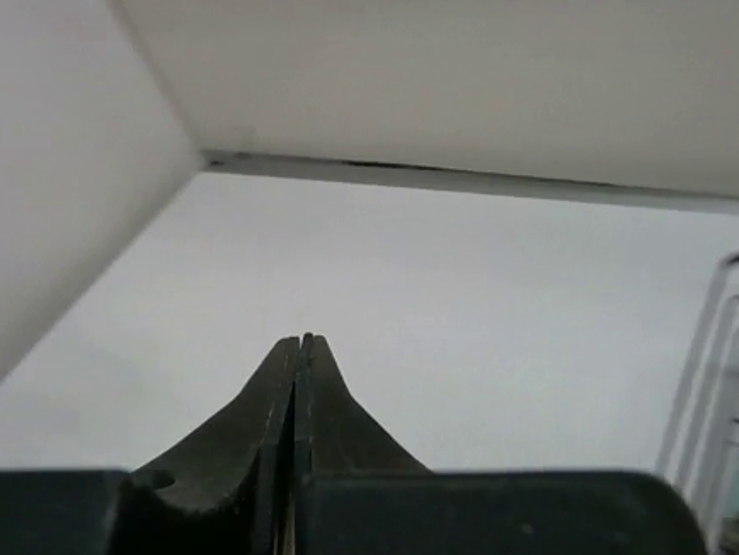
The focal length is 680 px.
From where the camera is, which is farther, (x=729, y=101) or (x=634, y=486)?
(x=729, y=101)

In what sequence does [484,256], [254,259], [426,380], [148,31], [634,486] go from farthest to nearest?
[148,31], [254,259], [484,256], [426,380], [634,486]

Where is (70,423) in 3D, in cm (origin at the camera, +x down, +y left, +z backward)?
(16.0, 32.9, -72.2)

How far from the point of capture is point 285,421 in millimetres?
94

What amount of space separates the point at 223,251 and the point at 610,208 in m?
0.462

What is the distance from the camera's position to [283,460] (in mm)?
82

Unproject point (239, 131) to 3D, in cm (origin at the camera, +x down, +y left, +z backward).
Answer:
(-21.7, 19.5, -98.9)

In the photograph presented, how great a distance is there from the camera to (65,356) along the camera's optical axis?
0.803 m

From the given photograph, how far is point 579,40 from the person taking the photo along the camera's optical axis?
65.2 centimetres

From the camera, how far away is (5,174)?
81.7 cm

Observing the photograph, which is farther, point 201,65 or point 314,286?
point 201,65

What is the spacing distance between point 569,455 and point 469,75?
16.27 inches

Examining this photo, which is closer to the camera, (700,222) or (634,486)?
(634,486)

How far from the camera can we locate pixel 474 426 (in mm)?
578

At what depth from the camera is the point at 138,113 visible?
0.964 metres

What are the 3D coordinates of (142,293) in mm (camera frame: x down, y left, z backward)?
(21, 291, -846)

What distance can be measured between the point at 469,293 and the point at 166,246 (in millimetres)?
441

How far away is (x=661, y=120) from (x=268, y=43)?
0.465 meters

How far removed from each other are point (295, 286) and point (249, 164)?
310 mm

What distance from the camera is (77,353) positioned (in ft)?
2.628

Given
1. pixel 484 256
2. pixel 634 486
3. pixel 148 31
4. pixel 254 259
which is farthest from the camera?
pixel 148 31

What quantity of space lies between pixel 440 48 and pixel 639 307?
0.339 metres

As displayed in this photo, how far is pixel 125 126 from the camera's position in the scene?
94.9 cm
